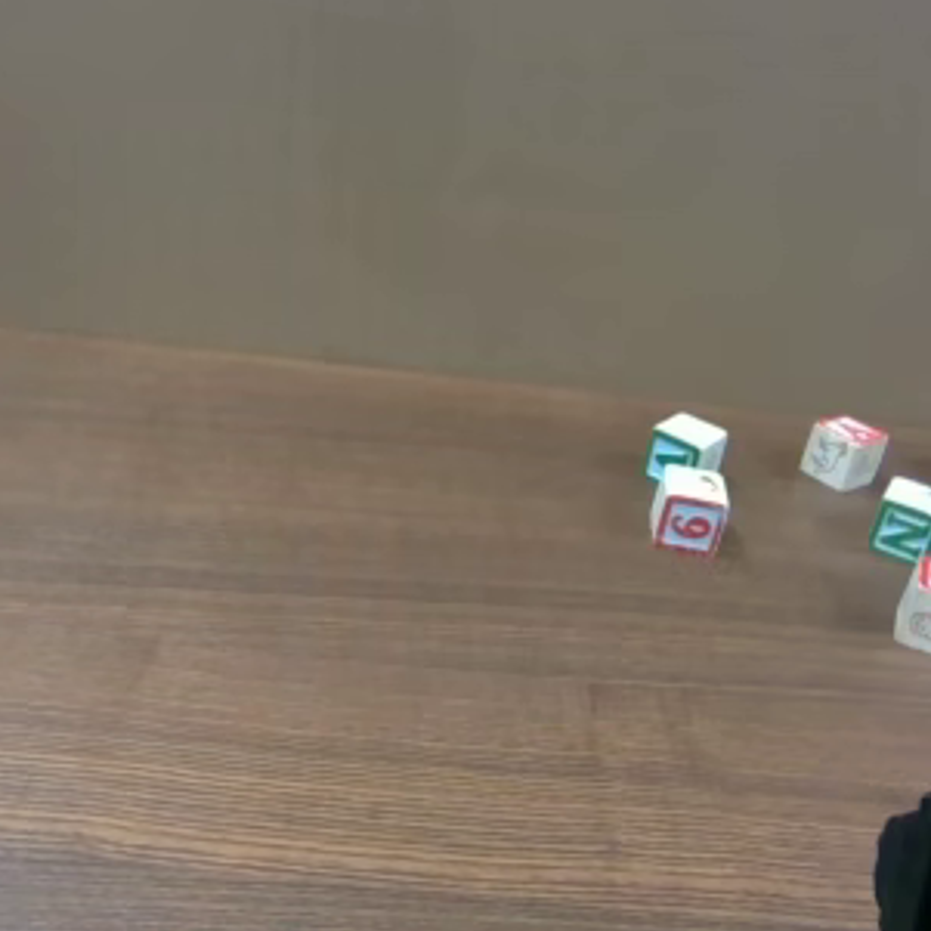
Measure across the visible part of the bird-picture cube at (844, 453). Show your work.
Physical span: about 3.9 cm
Opposite edges: (807, 439), (876, 466)
Span in the image = sqrt((876 - 807)^2 + (466 - 439)^2) = 74 px
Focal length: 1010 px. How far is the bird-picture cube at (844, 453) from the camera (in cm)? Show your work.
Distance from the camera = focal length * physical span / span in the image = 1010 * 3.9 / 74 = 53.2 cm
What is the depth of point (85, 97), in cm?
55.0
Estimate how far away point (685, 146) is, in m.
0.56
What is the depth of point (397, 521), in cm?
46.8
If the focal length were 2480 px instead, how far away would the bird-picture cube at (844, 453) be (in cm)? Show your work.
Distance from the camera = focal length * physical span / span in the image = 2480 * 3.9 / 74 = 130.7 cm
